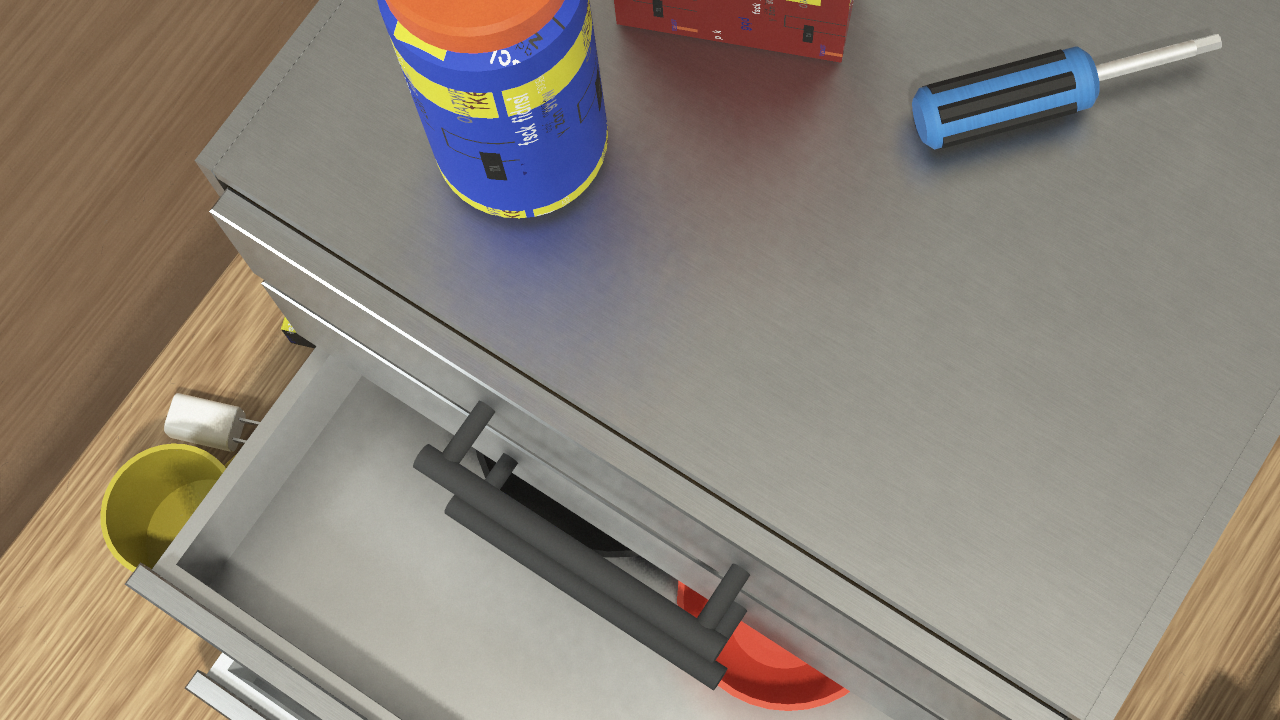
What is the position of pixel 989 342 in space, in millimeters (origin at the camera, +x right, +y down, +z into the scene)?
(126, -6, 661)

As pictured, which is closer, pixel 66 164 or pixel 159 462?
pixel 159 462

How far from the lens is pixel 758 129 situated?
0.690 meters

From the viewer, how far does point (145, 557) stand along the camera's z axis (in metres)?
1.074

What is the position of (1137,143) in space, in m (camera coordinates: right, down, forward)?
(0.185, -0.081, 0.682)

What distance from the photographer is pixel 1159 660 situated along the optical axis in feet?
3.417

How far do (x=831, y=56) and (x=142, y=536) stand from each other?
57.4 cm

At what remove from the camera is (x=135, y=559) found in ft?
3.427

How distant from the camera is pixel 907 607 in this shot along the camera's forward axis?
0.634m

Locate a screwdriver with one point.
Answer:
[1028,91]

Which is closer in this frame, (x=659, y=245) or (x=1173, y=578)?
(x=1173, y=578)

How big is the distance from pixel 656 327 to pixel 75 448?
4.545ft

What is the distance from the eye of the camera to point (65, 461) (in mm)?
1910

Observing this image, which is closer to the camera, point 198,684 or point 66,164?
point 198,684

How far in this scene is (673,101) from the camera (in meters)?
0.695

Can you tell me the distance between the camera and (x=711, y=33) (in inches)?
27.36

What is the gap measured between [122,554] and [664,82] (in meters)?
0.485

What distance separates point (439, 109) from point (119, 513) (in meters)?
0.522
